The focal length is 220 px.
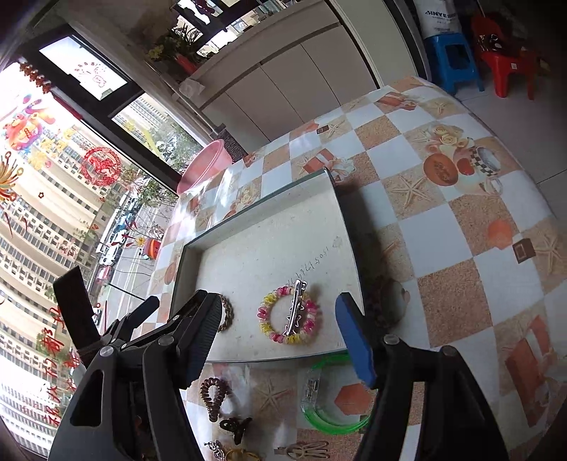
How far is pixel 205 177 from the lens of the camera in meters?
0.959

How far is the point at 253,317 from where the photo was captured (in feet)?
0.826

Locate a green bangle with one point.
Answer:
[330, 418]

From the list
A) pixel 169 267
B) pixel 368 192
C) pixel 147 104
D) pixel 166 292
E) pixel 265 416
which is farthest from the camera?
pixel 147 104

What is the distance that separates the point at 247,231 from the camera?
0.342m

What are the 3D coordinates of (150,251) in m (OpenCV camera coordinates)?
(-0.671, 0.049, 1.008)

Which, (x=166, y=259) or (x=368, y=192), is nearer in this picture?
(x=368, y=192)

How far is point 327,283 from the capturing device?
0.722 feet

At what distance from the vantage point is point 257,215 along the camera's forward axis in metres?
0.327

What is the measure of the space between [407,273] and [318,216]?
135mm

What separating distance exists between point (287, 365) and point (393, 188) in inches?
9.06

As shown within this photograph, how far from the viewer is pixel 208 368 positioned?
0.843 ft

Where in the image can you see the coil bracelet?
[269, 330]

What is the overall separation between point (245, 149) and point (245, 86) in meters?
0.515

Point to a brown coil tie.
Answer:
(213,394)

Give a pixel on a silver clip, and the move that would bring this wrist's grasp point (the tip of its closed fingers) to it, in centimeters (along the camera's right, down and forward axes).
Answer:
(296,307), offset (1.8, 3.0, 8.6)

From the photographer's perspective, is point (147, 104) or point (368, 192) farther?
point (147, 104)

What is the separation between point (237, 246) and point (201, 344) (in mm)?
260

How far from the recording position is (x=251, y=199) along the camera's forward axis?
386mm

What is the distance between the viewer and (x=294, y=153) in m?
0.381

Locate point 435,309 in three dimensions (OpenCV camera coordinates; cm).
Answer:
(13.5, 5.8, 14.4)
